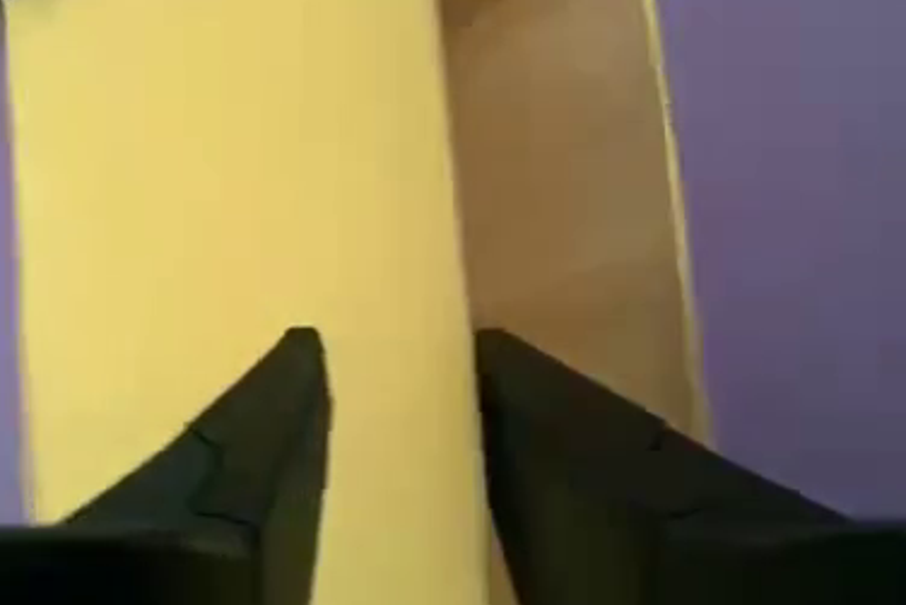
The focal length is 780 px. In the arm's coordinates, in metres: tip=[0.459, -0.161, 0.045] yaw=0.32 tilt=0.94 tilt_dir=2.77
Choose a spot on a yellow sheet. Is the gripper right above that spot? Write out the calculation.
Yellow sheet: at (237, 201)
Where the gripper would land: (585, 366)
Offset right in the image ≈ -0.097 m
Offset up in the image ≈ 0.045 m
Image right, in the arm's axes = (cos(yaw), sin(yaw)) = (cos(0.32), sin(0.32)) = (0.949, 0.315)
Image up, in the arm's axes = (-sin(yaw), cos(yaw)) = (-0.315, 0.949)
Move = offset right × image right + offset up × image up = -0.097 × (0.949, 0.315) + 0.045 × (-0.315, 0.949) = (-0.106, 0.012) m
Goal = tip + move = (0.459, -0.161) + (-0.106, 0.012) = (0.353, -0.149) m
Length of the move = √((-0.106)² + 0.012²) = 0.107 m
Lined up (within 0.02 m)? 0.107 ≥ 0.02, so no
